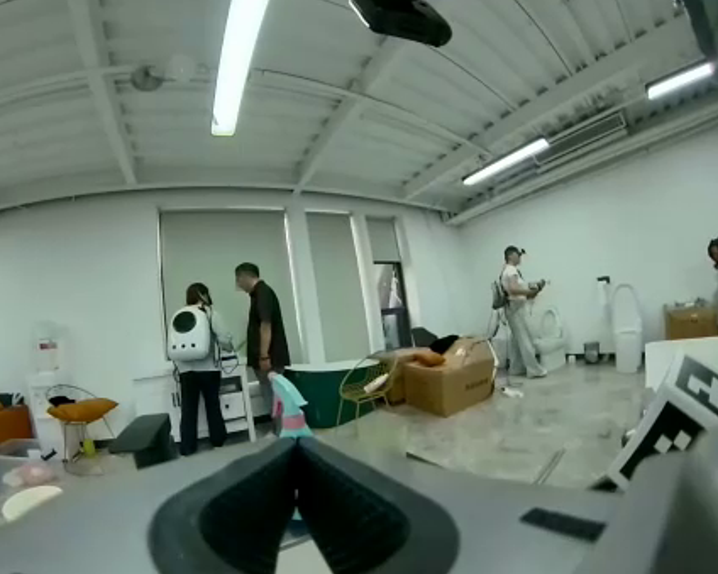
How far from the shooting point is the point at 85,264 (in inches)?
64.84

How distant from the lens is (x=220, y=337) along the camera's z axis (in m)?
1.728

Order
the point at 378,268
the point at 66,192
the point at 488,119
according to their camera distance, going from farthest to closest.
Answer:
the point at 378,268 → the point at 488,119 → the point at 66,192

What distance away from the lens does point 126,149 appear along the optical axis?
1518 millimetres

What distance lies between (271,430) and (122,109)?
10.195 ft

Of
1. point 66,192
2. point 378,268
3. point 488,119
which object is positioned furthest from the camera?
point 378,268

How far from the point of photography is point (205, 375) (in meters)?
1.623

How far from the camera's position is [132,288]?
1.912 m

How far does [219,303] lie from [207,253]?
607mm

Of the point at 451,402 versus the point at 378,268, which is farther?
the point at 378,268

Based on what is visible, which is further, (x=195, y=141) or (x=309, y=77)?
(x=195, y=141)

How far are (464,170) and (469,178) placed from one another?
0.457 meters

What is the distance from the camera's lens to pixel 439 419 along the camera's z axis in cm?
220.6

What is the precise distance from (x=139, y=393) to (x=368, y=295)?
2889 millimetres

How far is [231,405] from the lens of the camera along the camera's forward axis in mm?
1836

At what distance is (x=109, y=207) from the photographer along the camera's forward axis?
1881 millimetres

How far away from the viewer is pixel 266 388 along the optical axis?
1900 mm

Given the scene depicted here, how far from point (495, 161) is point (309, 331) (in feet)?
9.712

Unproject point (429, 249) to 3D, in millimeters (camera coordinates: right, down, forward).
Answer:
(1164, -617, 4323)

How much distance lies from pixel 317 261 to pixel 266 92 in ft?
6.536

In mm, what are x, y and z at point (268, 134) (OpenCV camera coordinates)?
(-805, -1514, 2218)

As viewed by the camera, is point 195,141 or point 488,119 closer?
point 195,141

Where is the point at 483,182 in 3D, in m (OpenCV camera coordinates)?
(1.994, -1.647, 3.937)
